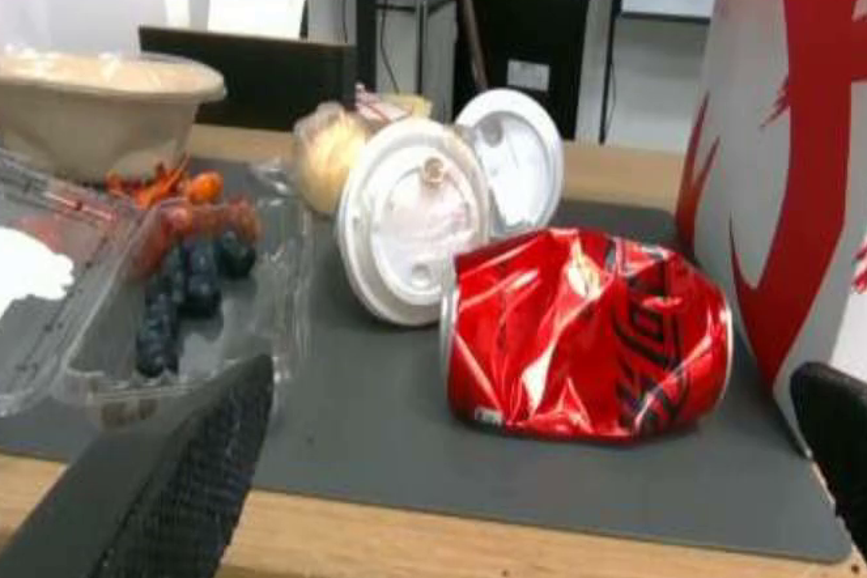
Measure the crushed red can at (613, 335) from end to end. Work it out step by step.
Real span ≈ 13.5 cm
Opposite edges: (440, 324), (731, 344)
Span in pixels = sqrt((731 - 440)^2 + (344 - 324)^2) = 292 px
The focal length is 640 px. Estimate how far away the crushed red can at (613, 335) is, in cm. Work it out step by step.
Distance = focal length * real span / span in pixels = 640 * 13.5 / 292 = 29.6 cm
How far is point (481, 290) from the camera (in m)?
0.302
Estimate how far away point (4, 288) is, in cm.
32.0
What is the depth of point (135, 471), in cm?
8.4
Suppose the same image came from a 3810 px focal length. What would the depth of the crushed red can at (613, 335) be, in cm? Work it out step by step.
Distance = focal length * real span / span in pixels = 3810 * 13.5 / 292 = 176.1 cm
